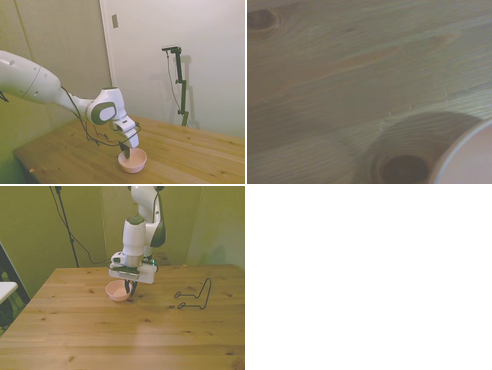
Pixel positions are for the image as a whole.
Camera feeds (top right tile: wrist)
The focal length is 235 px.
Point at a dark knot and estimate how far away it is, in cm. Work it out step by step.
Pixel: (406, 168)
Opposite edges: (383, 169), (428, 169)
Apparent size = 428 - 383 = 45 px
Physical size: about 3.0 cm
Distance from the camera = focal length * physical size / apparent size = 235 * 3.0 / 45 = 15.7 cm
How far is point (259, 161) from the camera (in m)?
0.152
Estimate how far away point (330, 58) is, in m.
0.162
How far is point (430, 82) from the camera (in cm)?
16.5
